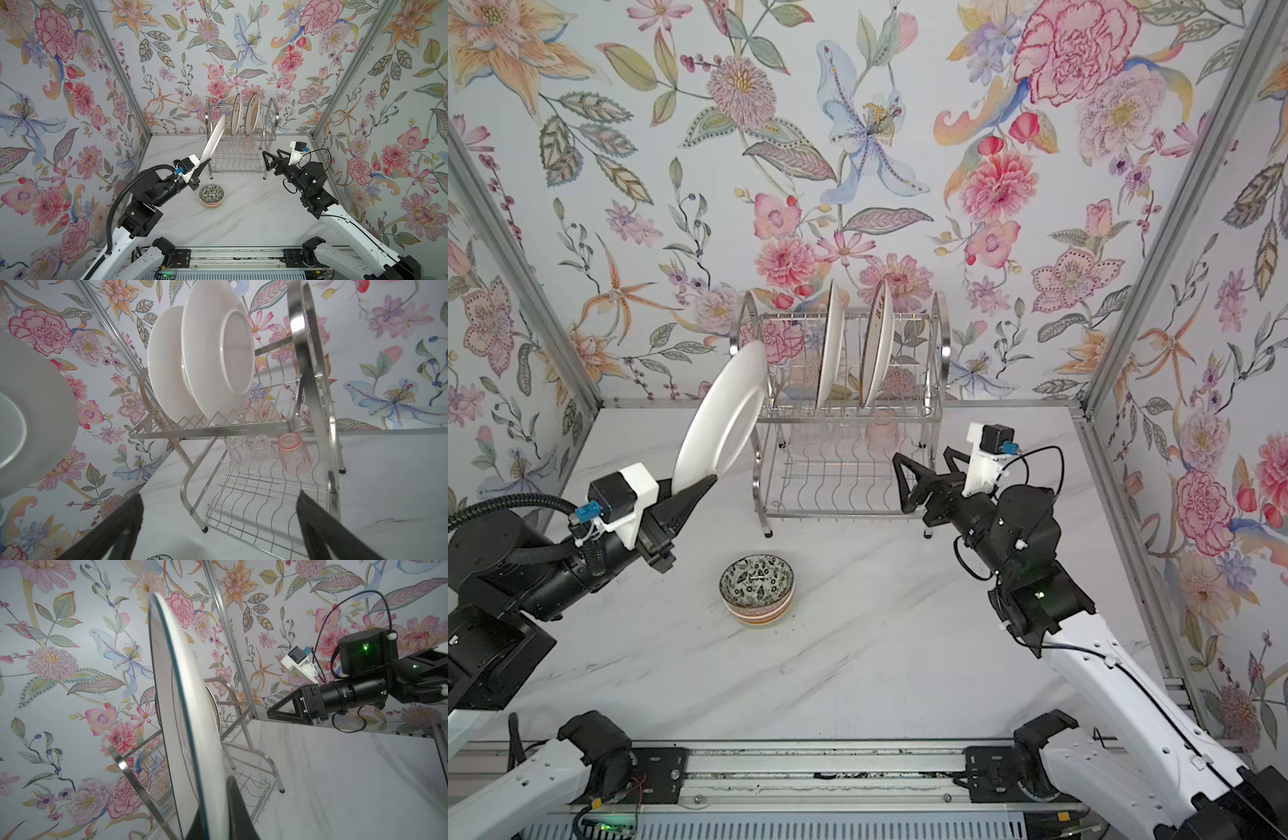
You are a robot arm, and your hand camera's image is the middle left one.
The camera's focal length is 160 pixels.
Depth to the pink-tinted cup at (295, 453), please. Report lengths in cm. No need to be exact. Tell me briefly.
The estimated depth of the pink-tinted cup at (295, 453) from the camera is 36 cm.
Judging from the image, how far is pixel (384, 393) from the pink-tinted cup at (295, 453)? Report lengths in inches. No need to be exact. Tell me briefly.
A string stretched from pixel (384, 393) to the pink-tinted cup at (295, 453) would measure 12 in.
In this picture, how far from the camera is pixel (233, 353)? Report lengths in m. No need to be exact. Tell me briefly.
Looking through the camera, pixel (233, 353) is about 0.22 m away.
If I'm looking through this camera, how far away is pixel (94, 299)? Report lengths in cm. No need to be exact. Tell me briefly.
Looking through the camera, pixel (94, 299) is about 69 cm away.
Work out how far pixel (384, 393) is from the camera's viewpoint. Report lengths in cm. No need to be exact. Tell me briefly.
The camera sees pixel (384, 393) at a depth of 42 cm.
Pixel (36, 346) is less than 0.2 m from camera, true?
no
